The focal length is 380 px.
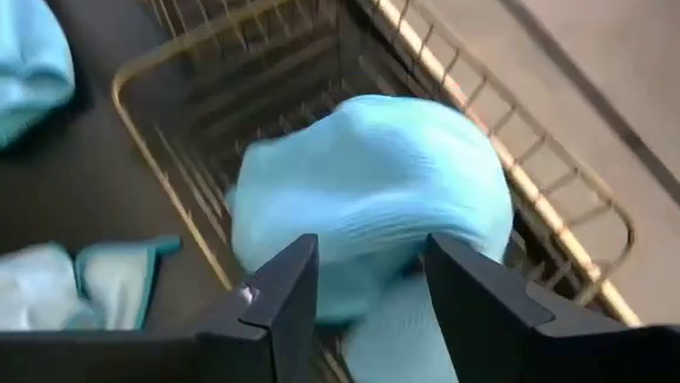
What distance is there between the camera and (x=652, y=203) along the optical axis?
1.33m

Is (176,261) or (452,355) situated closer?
(452,355)

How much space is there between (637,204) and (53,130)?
5.383 ft

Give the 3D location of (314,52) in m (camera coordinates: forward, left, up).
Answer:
(0.410, 0.028, 0.150)

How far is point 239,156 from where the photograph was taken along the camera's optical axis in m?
0.36

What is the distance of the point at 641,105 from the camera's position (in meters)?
1.46

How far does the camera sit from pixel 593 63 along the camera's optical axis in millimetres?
1520

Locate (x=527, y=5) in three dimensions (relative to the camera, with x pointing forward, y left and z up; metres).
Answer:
(1.613, -0.808, 0.803)

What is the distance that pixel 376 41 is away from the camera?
41.7 centimetres

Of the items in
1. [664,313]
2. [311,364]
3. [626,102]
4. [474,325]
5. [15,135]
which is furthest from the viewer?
[626,102]

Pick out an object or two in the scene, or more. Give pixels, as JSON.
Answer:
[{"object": "turquoise towel", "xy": [371, 198]}]

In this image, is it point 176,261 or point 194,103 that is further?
point 194,103

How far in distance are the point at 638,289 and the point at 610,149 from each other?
0.51 meters

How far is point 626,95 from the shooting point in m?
1.48

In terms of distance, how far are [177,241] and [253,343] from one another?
307 millimetres

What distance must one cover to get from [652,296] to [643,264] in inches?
4.17

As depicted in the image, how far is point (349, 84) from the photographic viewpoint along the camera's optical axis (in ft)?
1.30

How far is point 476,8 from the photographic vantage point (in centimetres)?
159.3
